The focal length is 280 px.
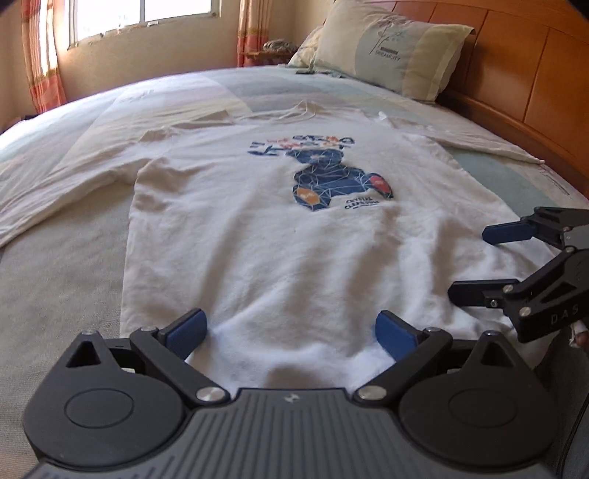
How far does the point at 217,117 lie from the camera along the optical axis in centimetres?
40.7

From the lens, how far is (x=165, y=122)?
16.33 inches

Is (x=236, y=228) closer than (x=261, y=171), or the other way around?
(x=236, y=228)

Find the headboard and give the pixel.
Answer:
[522, 74]

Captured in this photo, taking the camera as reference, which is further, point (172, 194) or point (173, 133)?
point (173, 133)

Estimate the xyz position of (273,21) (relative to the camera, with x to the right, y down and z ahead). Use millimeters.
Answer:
(-162, -2029, 1833)

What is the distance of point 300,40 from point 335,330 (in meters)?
2.59

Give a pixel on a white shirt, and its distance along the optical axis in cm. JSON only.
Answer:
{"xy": [279, 235], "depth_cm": 19.7}

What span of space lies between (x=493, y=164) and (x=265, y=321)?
0.48m

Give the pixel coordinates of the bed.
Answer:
(55, 279)

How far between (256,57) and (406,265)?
1.96 metres

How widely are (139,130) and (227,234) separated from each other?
1.131 ft

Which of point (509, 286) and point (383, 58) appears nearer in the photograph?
point (509, 286)

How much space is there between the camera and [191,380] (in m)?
0.06

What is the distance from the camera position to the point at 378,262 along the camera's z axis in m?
0.18

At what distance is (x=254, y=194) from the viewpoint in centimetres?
23.7

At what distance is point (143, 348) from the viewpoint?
0.249 feet

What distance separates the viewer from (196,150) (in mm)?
312

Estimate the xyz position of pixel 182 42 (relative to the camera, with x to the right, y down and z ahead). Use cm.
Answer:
(-93.0, -176.0, 171.6)

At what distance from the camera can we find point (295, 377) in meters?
0.12
